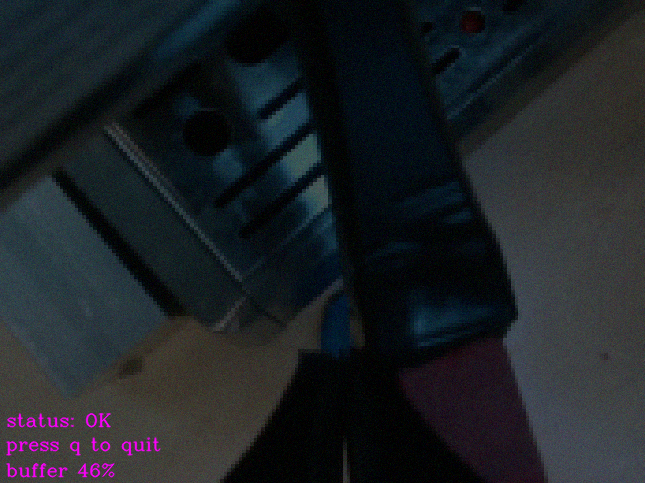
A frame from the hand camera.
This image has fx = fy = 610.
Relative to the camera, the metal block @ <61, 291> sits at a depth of 9.3 inches.
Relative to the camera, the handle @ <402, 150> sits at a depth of 4.2 inches.
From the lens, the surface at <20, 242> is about 9.3 inches away.
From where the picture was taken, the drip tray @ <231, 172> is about 9.4 inches away.
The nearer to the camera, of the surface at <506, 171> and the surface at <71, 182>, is the surface at <71, 182>.
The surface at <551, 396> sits 11.5 inches from the camera.
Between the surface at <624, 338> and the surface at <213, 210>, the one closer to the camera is the surface at <213, 210>.
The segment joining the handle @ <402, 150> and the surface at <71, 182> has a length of 6.9 inches.
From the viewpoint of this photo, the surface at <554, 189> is 11.8 inches away.
